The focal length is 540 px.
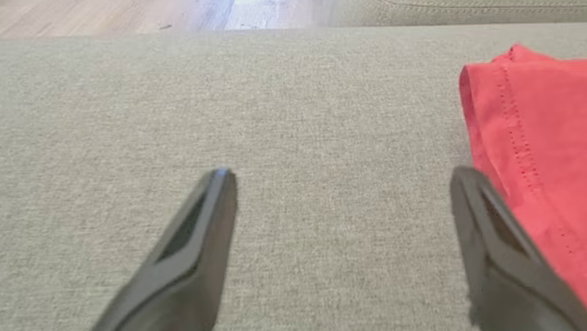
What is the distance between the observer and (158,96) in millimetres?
306

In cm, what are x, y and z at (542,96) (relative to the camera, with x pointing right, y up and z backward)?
(10.2, 2.9, -21.4)

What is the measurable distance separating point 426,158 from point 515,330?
16.9 cm

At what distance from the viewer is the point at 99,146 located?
10.49 inches

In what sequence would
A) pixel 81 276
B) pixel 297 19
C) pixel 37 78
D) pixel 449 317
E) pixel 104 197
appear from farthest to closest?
pixel 297 19 → pixel 37 78 → pixel 104 197 → pixel 81 276 → pixel 449 317

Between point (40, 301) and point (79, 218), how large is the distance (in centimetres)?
4.1

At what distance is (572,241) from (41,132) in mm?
247

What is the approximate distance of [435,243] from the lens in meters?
0.20

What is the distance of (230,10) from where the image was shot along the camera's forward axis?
4.791 feet

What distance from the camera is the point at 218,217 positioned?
92 mm

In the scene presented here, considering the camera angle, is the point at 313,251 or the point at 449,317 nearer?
the point at 449,317

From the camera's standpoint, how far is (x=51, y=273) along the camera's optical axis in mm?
203

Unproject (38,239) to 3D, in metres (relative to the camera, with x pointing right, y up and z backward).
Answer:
(-0.098, -0.028, -0.217)

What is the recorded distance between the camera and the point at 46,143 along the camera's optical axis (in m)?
0.27

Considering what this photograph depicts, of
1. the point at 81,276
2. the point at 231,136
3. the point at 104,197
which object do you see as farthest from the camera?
the point at 231,136

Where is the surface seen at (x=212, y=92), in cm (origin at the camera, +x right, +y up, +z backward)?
(-4.4, 4.1, -30.4)

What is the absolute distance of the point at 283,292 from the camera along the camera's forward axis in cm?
18.9

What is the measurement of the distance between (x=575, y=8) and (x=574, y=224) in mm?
461

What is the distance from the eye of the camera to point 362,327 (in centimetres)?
17.7

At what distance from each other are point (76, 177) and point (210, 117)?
0.230 ft

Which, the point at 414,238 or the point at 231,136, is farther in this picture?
the point at 231,136

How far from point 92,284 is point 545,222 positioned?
0.16 m

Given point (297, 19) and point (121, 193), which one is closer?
point (121, 193)
